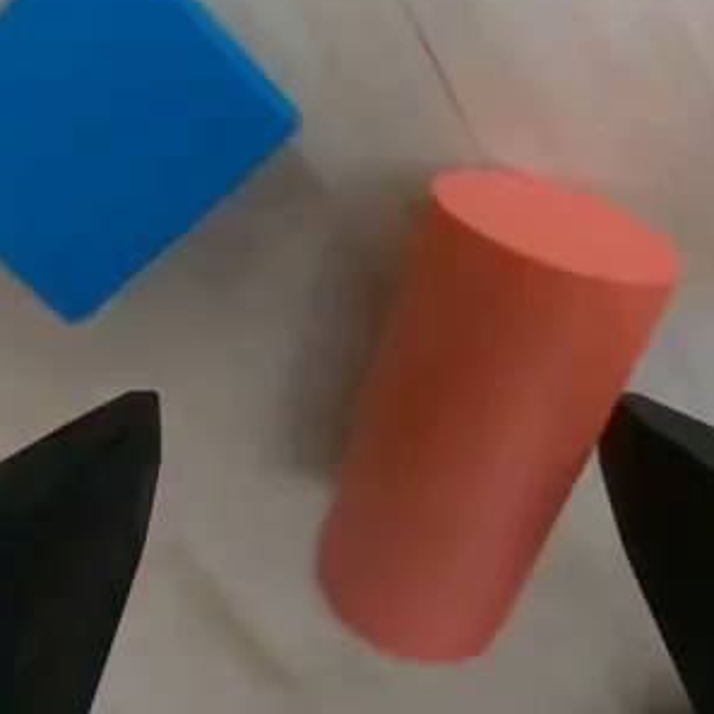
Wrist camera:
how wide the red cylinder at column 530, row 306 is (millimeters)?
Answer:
About 26 mm.
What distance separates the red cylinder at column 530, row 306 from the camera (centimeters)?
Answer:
About 7.4 cm.
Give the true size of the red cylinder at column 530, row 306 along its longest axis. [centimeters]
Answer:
About 5.9 cm.
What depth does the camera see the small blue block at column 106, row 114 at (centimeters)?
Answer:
About 7.8 cm.
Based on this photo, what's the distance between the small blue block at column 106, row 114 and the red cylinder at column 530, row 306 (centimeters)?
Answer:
About 4.6 cm.
